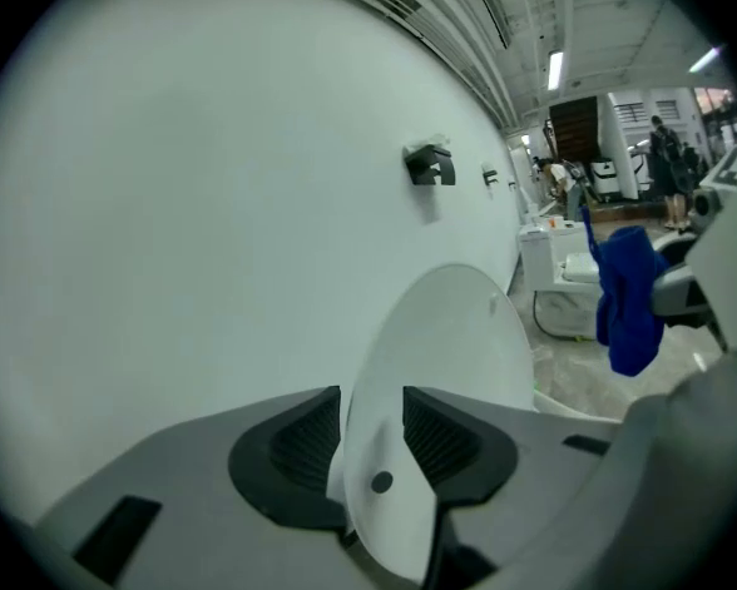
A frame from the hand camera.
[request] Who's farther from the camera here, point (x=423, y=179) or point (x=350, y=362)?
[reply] point (x=423, y=179)
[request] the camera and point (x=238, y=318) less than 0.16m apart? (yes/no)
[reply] no
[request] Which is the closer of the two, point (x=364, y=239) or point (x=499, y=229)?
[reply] point (x=364, y=239)
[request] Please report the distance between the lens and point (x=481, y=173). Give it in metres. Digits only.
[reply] 1.175
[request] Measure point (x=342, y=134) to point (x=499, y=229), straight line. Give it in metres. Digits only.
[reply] 1.502
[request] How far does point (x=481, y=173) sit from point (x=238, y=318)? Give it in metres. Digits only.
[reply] 1.714
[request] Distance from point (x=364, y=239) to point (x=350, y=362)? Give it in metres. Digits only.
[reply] 0.288
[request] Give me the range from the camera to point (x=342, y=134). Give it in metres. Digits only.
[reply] 0.403
